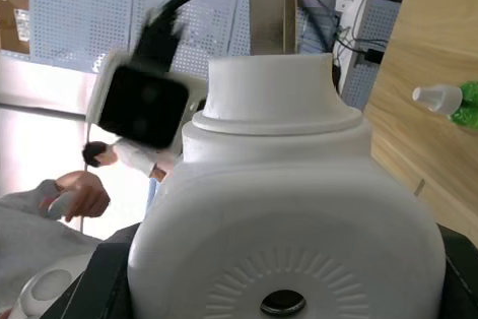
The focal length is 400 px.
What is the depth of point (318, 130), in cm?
6.9
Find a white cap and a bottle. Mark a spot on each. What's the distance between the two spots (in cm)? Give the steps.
White cap: pixel (442, 99), depth: about 37.6 cm
Bottle: pixel (472, 105), depth: about 36.8 cm
Difference across the image: about 2.5 cm
Depth difference = 37.6 - 36.8 = 0.8 cm
Straight-line distance = sqrt(difference across the image^2 + depth difference^2) = sqrt(2.5^2 + 0.8^2) = 2.6 cm
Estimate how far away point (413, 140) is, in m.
0.49
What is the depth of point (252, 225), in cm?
6.5
